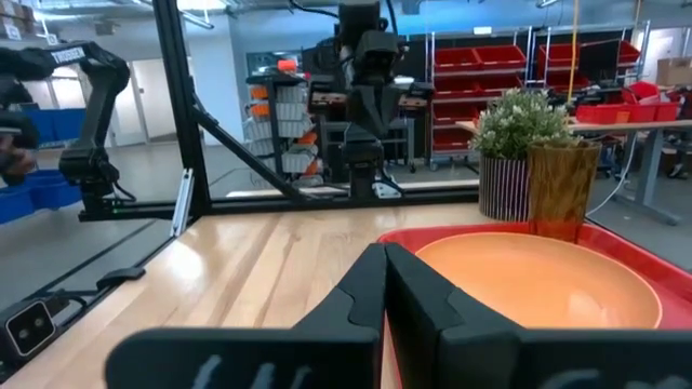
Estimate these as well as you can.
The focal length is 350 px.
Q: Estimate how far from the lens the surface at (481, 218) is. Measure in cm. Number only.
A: 66.8
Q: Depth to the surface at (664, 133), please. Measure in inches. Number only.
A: 102.7
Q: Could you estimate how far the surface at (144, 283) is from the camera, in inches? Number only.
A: 20.0
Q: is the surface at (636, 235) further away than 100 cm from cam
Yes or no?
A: yes
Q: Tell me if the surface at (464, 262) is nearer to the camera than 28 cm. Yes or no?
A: no
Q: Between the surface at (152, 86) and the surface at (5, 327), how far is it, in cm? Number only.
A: 535.5
